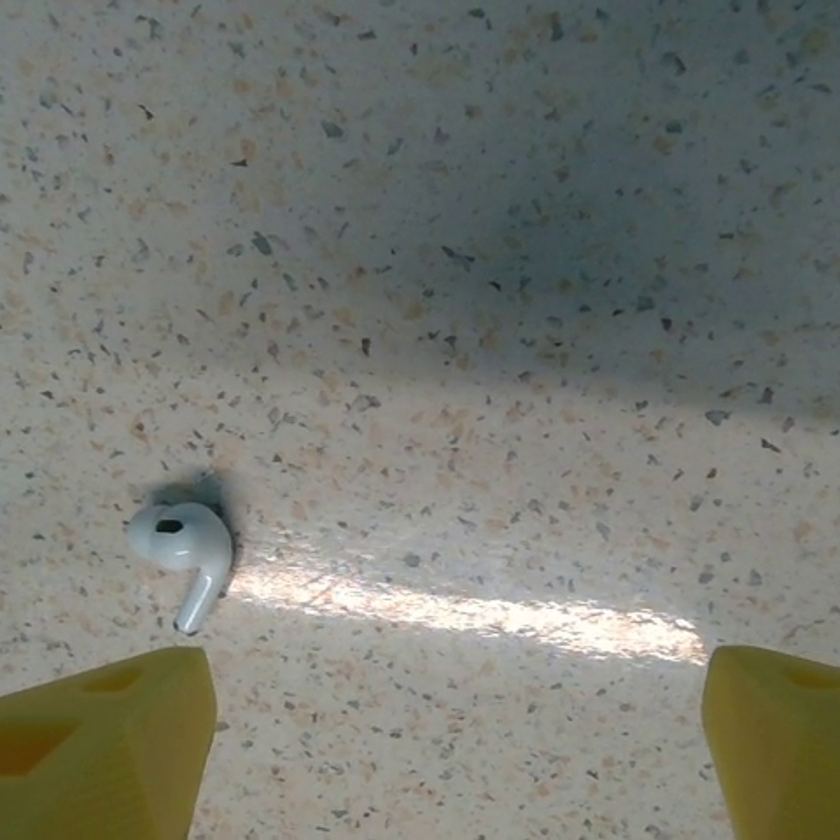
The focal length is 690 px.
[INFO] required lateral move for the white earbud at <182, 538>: left
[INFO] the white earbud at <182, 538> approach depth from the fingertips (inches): 2.0
